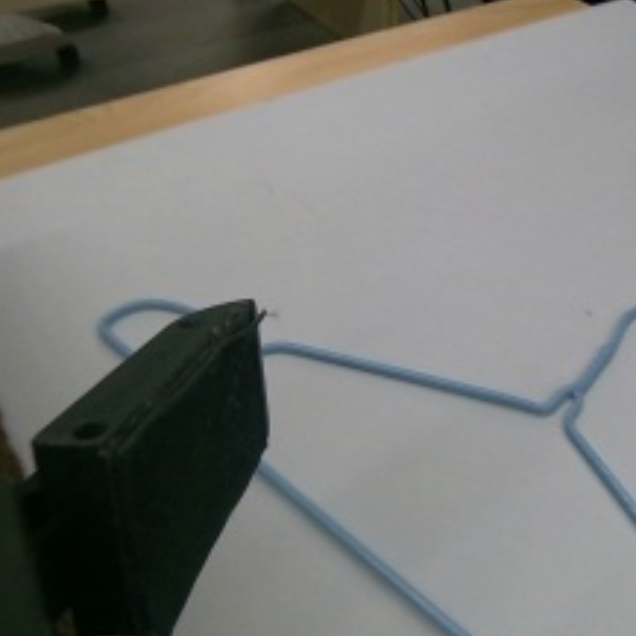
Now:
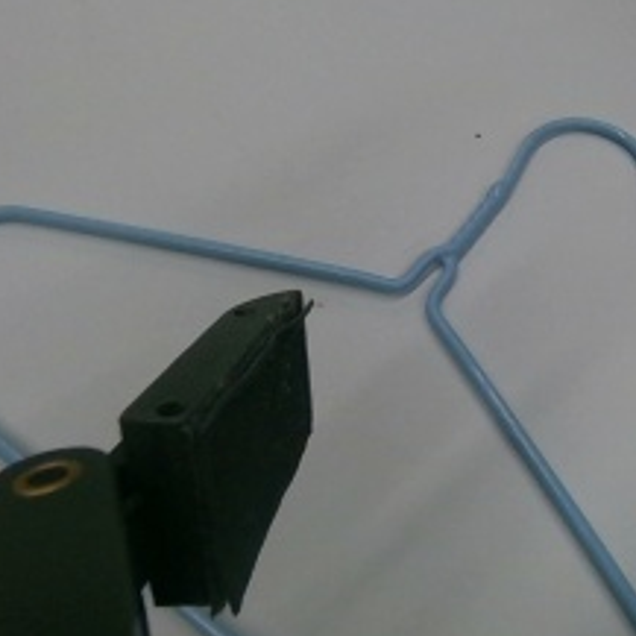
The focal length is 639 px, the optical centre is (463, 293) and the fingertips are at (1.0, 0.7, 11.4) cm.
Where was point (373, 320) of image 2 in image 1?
[528, 432]
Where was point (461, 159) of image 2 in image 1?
[579, 327]
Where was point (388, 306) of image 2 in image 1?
[538, 422]
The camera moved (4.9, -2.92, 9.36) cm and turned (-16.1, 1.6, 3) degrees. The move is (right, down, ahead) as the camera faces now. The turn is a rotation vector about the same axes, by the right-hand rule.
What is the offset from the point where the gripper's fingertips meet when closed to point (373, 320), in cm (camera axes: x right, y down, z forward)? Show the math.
Match in image 1: (528, 432)
Lens distortion: small
With the camera's turn undone = (528, 432) rotated by (16.1, -1.6, -3) degrees = (511, 247)
Shift in x = 511 - 373 = 138 px
Pixels from centre = 511 - 463 = 48 px
Depth = (focal length × move right - pixels from centre × move ahead) / shift = (639 × 4.9 - 48 × 9.36) / 138 = (3131.1 - 449.28) / 138 = 2681.82 / 138 = 19.4 cm
Right of the camera = (x - centre x) × depth / focal length = (373 - 463) × 19.4 / 639 = -2.7 cm
Down from the camera = (y - centre y) × depth / focal length = (320 - 293) × 19.4 / 639 = 0.8 cm
Offset = (right, down, depth) - fingertips = (-2.7, 0.8, 19.4) - (1.0, 0.7, 11.4) = (-3.7, 0.1, 8.0) cm
Between the fingers? no
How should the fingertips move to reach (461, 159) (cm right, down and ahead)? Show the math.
Match in image 1: (579, 327)
Lens distortion: small
With the camera's turn undone = (579, 327) rotated by (16.1, -1.6, -3) degrees = (560, 139)
Shift in x = 560 - 461 = 99 px
Pixels from centre = 560 - 463 = 97 px
Depth = (focal length × move right - pixels from centre × move ahead) / shift = (639 × 4.9 - 97 × 9.36) / 99 = (3131.1 - 907.92) / 99 = 2223.18 / 99 = 22.5 cm
Right of the camera = (x - centre x) × depth / focal length = (461 - 463) × 22.5 / 639 = -0.1 cm
Down from the camera = (y - centre y) × depth / focal length = (159 - 293) × 22.5 / 639 = -4.7 cm
Offset = (right, down, depth) - fingertips = (-0.1, -4.7, 22.5) - (1.0, 0.7, 11.4) = (-1.1, -5.4, 11.1) cm
Between the fingers? no
